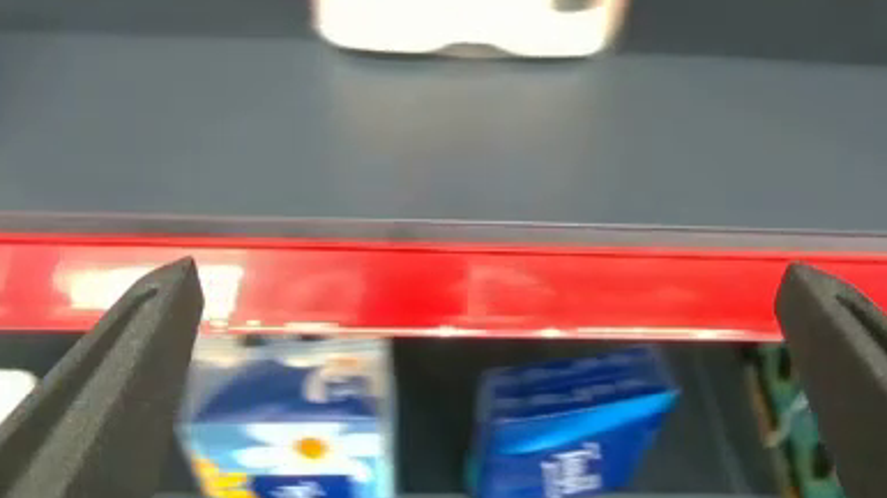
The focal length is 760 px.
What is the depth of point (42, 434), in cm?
8.9
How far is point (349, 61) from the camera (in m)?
0.391
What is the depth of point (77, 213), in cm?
31.0
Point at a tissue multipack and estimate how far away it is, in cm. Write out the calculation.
Position in the image: (572, 413)
Edges: (476, 443), (667, 413)
Size in the image = sqrt((667 - 476)^2 + (443 - 413)^2) = 193 px
Real size: about 15.5 cm
Depth = focal length * real size / size in the image = 760 * 15.5 / 193 = 61.0 cm
